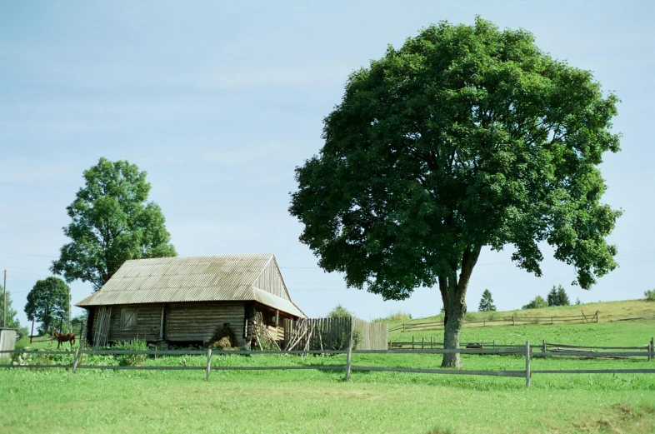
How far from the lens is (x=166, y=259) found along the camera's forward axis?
44.5 m

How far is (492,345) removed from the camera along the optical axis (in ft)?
155

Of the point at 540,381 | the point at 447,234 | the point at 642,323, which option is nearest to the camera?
the point at 540,381

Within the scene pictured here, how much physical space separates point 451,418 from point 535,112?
18.5m

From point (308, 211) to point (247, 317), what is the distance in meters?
9.92

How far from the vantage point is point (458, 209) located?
93.4 feet

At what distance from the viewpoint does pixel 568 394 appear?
18328 mm

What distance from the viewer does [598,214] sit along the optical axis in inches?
1158

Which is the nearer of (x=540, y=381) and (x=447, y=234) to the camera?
(x=540, y=381)

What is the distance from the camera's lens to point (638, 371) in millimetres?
18562

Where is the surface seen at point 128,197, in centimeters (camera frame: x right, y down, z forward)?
(-1971, -190, 5847)

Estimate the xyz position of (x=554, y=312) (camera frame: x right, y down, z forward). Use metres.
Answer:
(28.36, 11.97, 73.62)

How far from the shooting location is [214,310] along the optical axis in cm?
3769

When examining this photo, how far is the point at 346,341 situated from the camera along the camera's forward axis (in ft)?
120

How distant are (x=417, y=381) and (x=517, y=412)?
7.37 meters

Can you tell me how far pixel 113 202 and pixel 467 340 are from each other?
35.9m

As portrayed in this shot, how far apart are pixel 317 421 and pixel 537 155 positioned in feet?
61.1

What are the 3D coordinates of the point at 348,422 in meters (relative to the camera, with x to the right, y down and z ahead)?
(0.50, 4.83, 13.84)

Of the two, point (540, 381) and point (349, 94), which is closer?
point (540, 381)

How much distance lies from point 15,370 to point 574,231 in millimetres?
25862

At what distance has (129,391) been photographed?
19094mm

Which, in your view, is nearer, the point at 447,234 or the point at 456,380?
the point at 456,380

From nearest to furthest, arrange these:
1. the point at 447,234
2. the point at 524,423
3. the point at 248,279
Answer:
the point at 524,423
the point at 447,234
the point at 248,279
